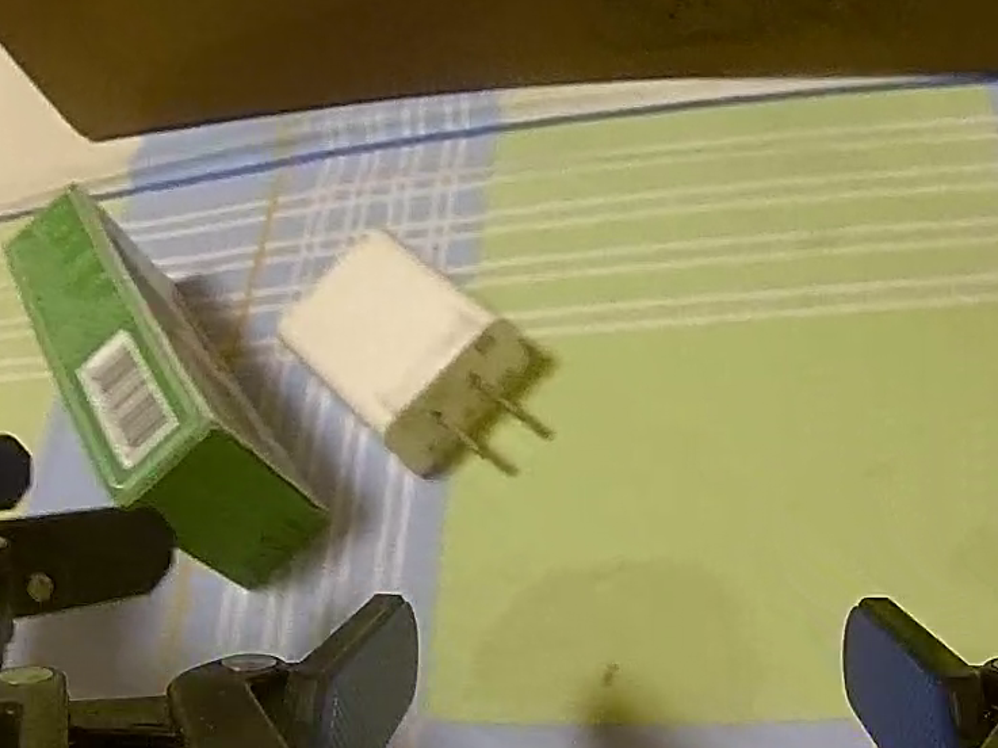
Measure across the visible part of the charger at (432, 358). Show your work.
Actual size: about 3.9 cm
Opposite edges: (367, 423), (484, 307)
Apparent size = sqrt((484 - 367)^2 + (423 - 307)^2) = 165 px
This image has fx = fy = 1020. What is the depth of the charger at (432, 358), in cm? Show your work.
Depth = focal length * actual size / apparent size = 1020 * 3.9 / 165 = 24.1 cm
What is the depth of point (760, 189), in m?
0.272
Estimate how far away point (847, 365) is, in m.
0.241
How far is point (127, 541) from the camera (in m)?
0.181
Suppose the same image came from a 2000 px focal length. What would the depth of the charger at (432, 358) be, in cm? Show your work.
Depth = focal length * actual size / apparent size = 2000 * 3.9 / 165 = 47.3 cm
